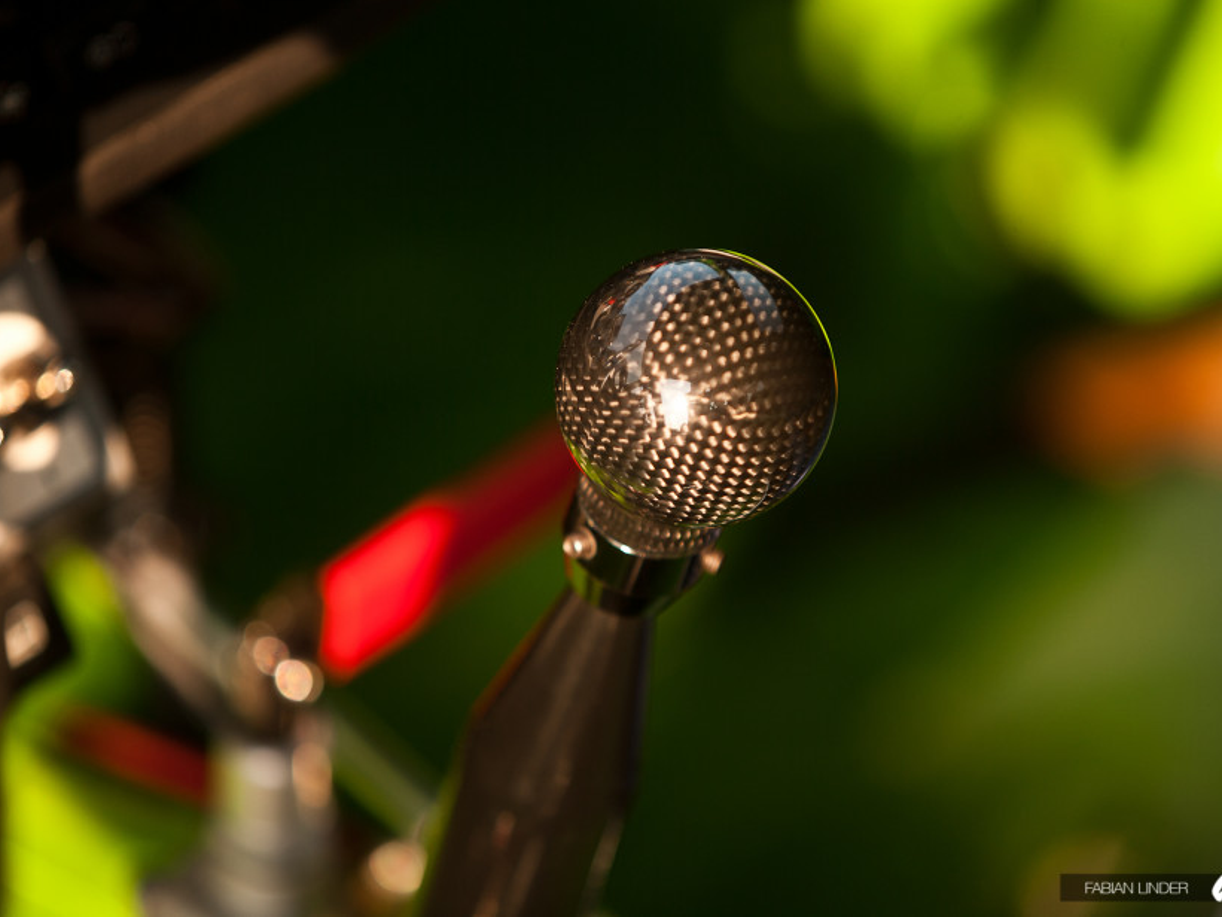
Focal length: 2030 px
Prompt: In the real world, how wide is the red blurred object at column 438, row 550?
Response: About 2.5 cm

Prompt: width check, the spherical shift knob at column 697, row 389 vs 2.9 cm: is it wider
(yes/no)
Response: Yes

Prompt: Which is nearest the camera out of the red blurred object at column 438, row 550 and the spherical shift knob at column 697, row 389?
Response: The spherical shift knob

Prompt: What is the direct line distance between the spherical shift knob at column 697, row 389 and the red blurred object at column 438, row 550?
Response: About 22.0 cm

